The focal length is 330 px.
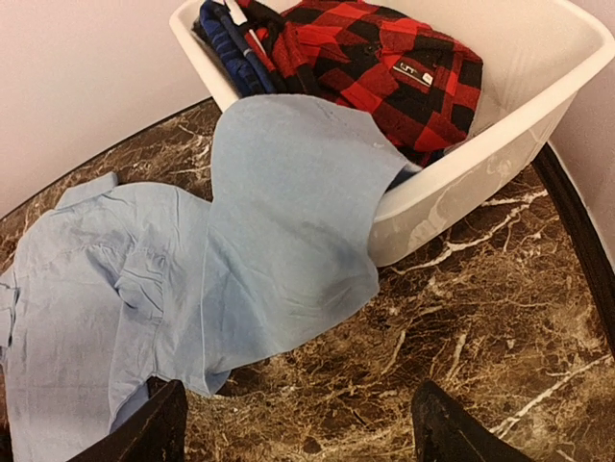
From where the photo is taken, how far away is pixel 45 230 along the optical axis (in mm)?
437

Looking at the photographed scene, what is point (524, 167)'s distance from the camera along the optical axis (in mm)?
286

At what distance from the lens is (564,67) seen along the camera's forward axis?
0.616 feet

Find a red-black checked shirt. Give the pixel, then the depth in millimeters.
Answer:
(384,58), 265 millimeters

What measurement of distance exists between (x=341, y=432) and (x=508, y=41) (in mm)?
384

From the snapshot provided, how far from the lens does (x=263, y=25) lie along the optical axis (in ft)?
0.708

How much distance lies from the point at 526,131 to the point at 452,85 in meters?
0.152

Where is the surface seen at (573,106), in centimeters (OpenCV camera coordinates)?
(30.9, -14.1, 26.3)

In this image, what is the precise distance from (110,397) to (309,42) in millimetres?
394

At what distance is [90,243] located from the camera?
37.4cm

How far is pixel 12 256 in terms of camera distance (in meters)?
0.489

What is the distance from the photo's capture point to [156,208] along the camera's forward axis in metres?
0.375

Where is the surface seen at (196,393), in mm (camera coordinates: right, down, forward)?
(-99, 155, 281)

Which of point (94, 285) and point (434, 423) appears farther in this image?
point (94, 285)

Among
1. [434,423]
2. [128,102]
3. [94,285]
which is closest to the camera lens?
[434,423]

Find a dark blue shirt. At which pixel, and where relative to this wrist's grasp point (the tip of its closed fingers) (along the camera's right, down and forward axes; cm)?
(226,43), offset (-5.7, -19.9, 13.2)

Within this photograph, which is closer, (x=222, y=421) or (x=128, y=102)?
(x=222, y=421)

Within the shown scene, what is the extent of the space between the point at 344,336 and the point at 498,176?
0.185m

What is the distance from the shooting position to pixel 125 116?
1.597 ft
